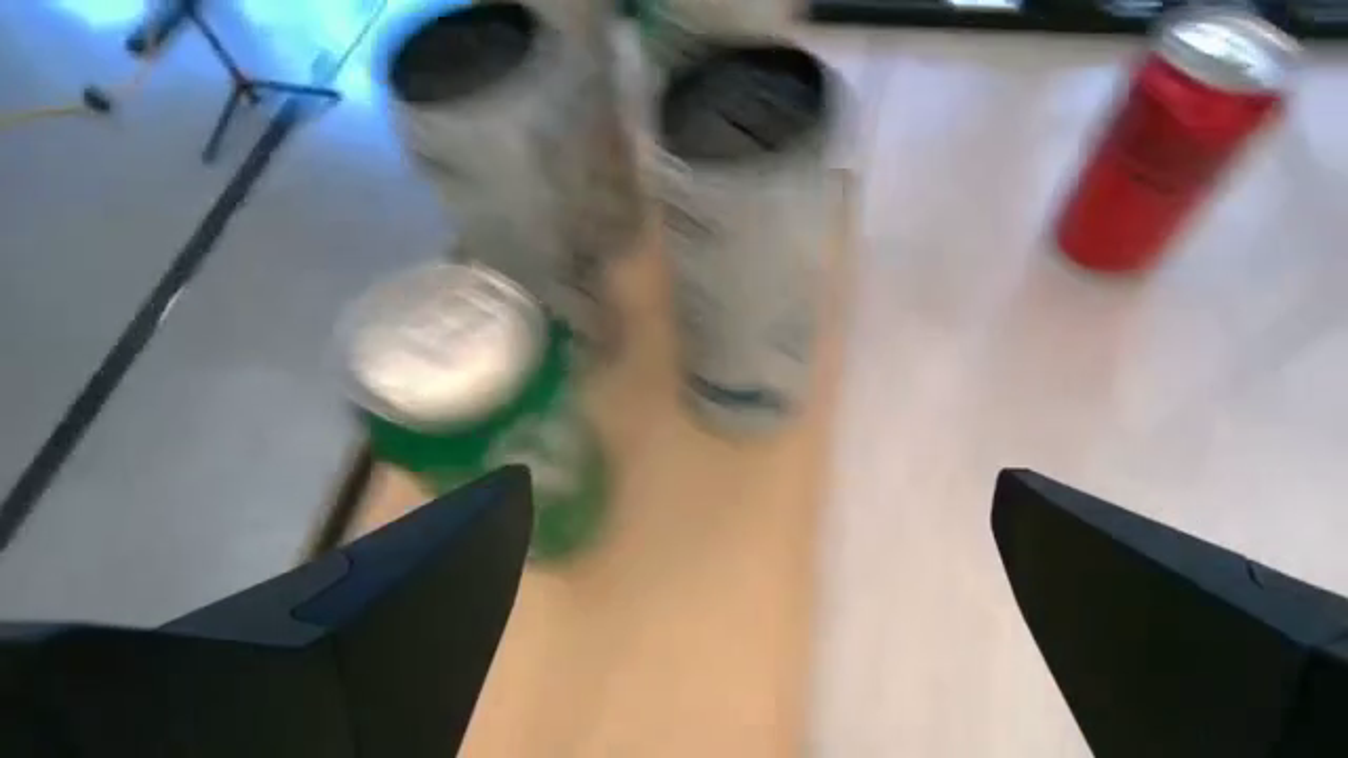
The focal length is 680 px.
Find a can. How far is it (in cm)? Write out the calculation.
Position in the image: (1205, 95)
Edge pixels: (1116, 113), (1224, 170)
Apparent size = √((1224 − 1116)² + (170 − 113)²) = 122 px
True size ≈ 5.4 cm
Distance = focal length × true size ÷ apparent size = 680 × 5.4 ÷ 122 = 30.1 cm
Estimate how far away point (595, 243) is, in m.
0.268
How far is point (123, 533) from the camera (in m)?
1.207
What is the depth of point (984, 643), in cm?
29.7
